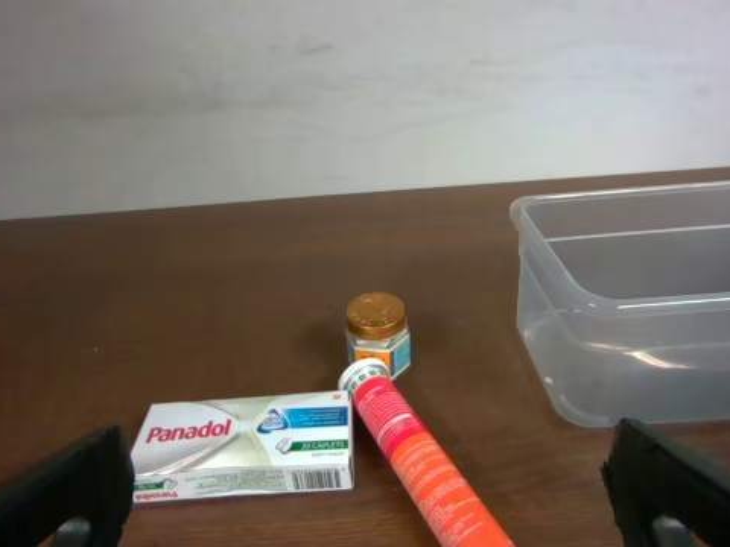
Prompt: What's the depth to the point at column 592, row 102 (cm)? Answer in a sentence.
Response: Measured from the camera, the point at column 592, row 102 is 57.7 cm away.

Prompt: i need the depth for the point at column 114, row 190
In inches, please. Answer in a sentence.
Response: In this image, the depth of the point at column 114, row 190 is roughly 24.4 in.

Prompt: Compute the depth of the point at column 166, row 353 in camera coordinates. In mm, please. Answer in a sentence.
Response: Along the camera's viewing axis, the point at column 166, row 353 is 384 mm out.

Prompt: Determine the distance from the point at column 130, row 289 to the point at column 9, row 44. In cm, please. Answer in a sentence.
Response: Going straight from the point at column 130, row 289 to the point at column 9, row 44 covers 31.5 cm.

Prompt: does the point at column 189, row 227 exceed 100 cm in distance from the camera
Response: No

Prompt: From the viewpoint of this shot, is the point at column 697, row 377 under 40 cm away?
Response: Yes

